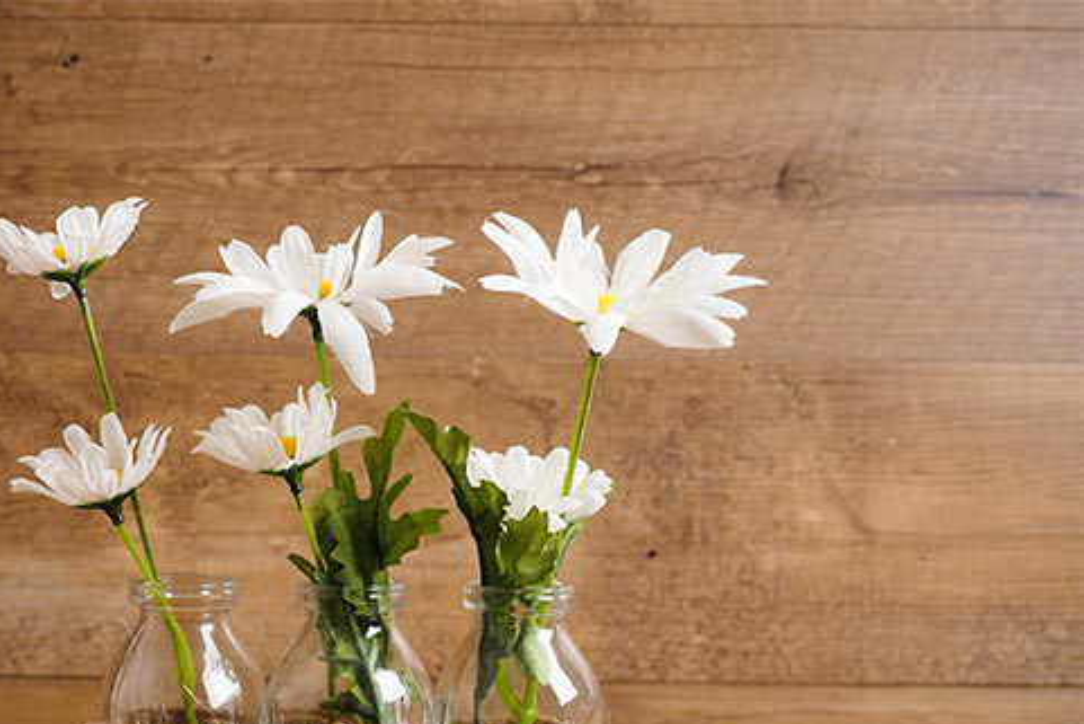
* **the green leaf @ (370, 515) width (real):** 1.6in
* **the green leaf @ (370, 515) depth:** 31.0in
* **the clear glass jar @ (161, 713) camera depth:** 31.5in
